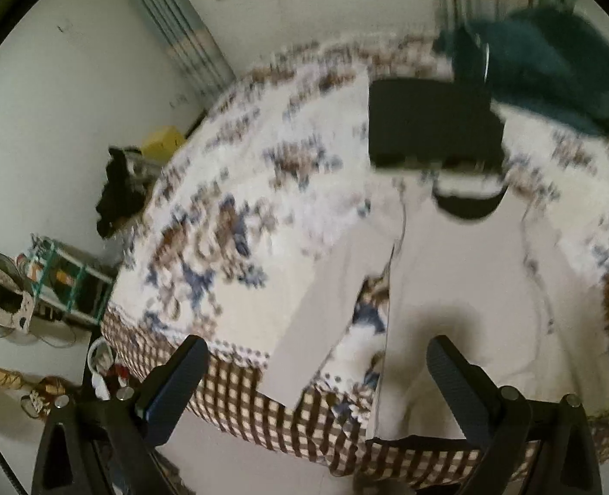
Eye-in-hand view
What's the distance from my viewpoint to the surface at [367, 75] in cm? -> 74.5
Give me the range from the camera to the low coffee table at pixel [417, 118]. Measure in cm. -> not found
Looking at this photo, what's the depth of the surface at [530, 297] in cm? -> 33.1
At which pixel can you see a black collar, and how far away, in cm? -> [470, 204], 45.0 centimetres
Locate the pale shirt and estimate the distance from the camera (cm). -> [457, 295], 38.3 centimetres
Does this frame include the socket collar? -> no
